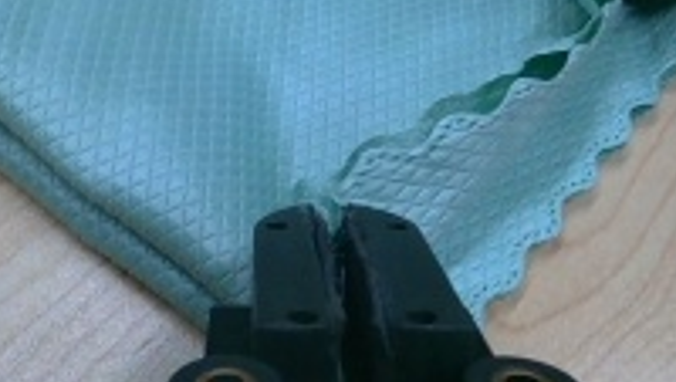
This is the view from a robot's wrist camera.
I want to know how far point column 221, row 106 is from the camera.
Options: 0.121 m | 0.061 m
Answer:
0.121 m
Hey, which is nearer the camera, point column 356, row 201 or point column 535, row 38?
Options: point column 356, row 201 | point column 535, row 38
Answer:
point column 356, row 201
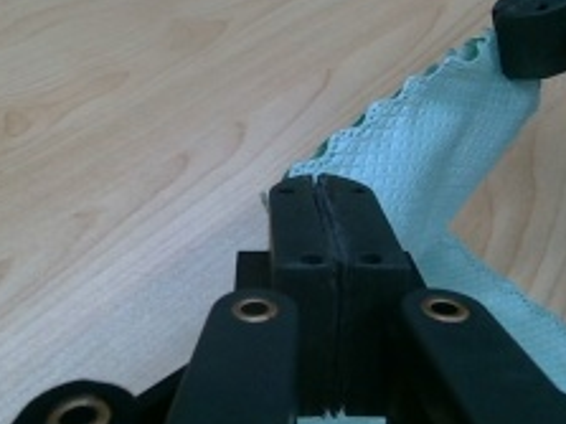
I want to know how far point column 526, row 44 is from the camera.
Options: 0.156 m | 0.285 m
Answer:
0.156 m
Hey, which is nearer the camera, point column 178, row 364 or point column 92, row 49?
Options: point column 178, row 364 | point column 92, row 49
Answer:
point column 178, row 364
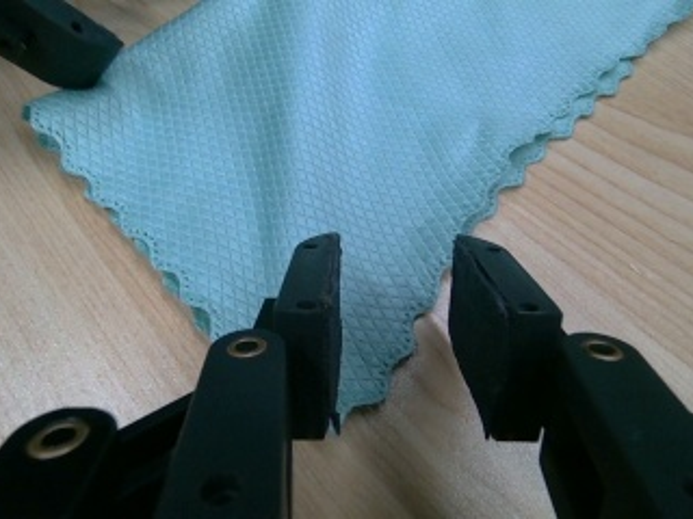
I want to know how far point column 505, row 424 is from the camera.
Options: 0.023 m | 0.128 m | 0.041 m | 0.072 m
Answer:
0.072 m
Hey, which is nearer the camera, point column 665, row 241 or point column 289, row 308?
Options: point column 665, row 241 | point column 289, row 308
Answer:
point column 289, row 308
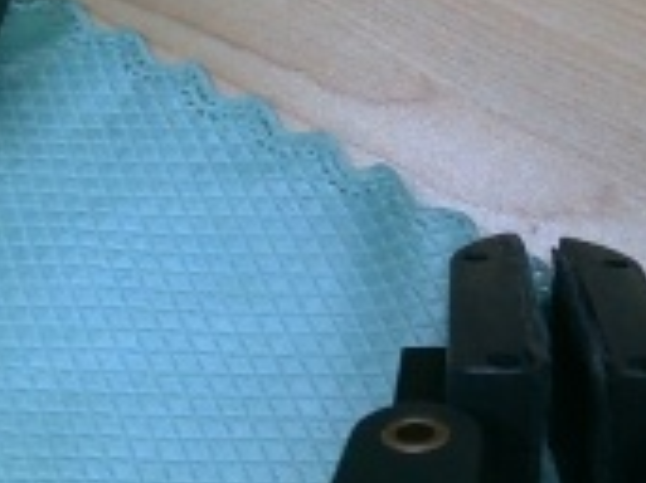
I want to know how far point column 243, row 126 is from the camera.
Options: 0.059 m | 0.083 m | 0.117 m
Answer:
0.117 m
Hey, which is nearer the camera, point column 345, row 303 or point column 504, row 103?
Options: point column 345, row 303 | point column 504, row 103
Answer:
point column 345, row 303
